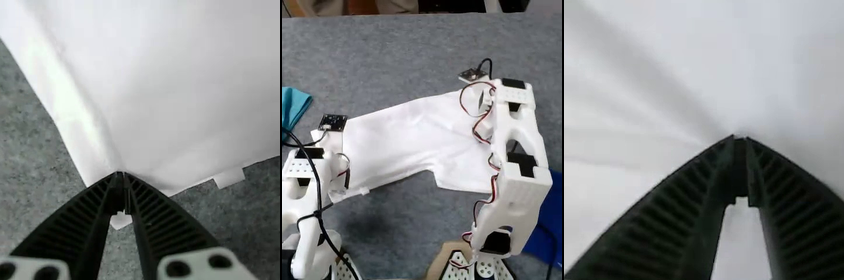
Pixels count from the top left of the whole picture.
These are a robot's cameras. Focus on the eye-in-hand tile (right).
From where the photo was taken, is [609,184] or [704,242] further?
[609,184]

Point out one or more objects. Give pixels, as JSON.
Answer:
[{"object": "white shirt", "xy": [745, 6]}]

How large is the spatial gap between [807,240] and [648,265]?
1.30 inches

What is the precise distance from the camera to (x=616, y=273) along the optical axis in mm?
90

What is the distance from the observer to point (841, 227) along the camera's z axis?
0.309 ft

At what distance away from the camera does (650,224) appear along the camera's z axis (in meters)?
0.102

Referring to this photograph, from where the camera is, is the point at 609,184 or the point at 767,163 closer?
the point at 767,163

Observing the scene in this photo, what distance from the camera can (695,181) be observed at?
0.115m

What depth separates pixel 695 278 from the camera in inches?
3.84

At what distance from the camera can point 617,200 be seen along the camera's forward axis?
164mm

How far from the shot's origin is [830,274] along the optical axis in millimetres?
85

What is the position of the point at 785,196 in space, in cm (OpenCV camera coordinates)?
(2.0, 1.4, 10.5)

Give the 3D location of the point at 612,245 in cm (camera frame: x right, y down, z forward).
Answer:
(-1.9, 2.2, 9.7)

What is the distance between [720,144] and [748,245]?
0.045 m

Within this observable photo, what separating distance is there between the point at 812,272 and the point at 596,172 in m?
0.099

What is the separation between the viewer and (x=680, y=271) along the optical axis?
9.0 centimetres
